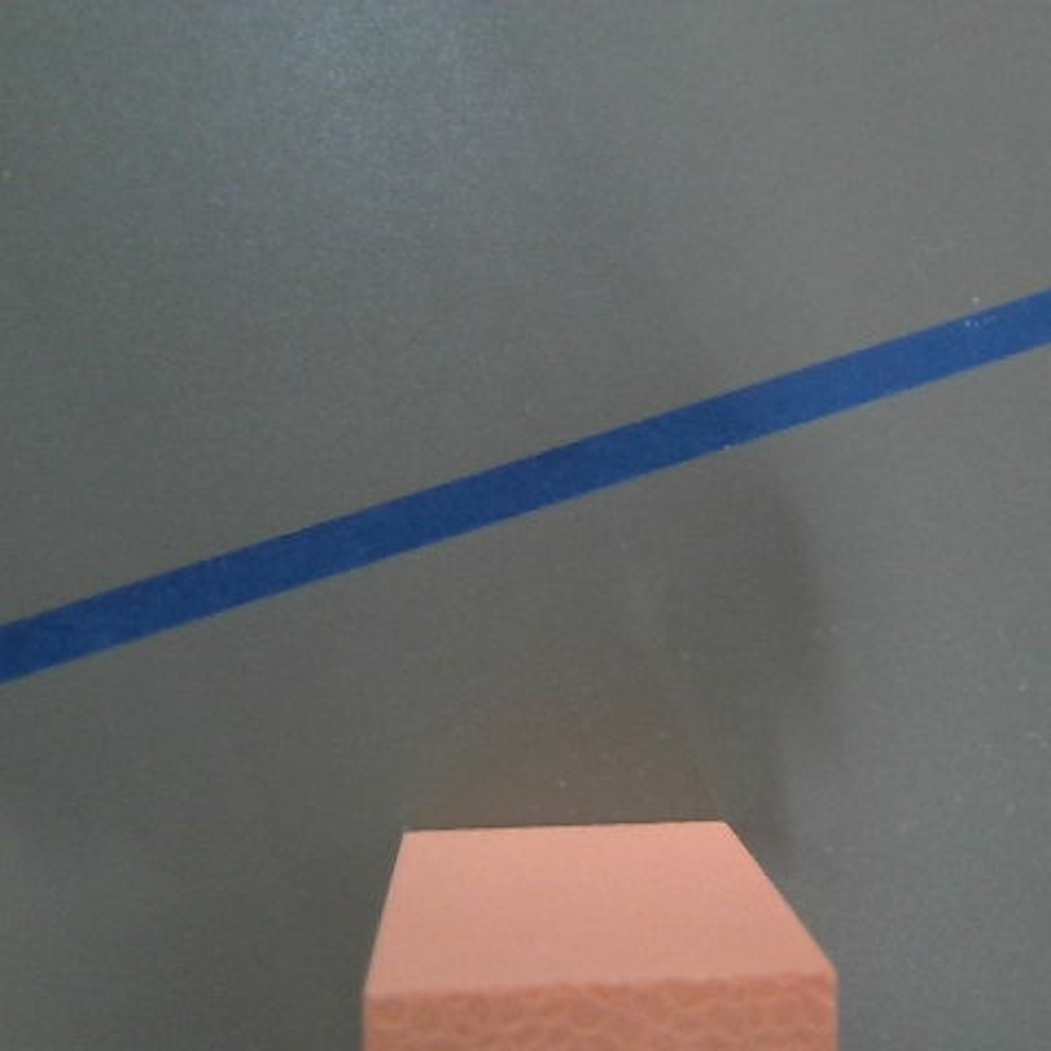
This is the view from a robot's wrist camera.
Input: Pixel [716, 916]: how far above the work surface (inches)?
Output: Around 1.9 inches
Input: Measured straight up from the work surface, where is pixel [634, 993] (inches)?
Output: Around 2.7 inches
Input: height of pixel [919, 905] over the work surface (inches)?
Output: Around 0.0 inches
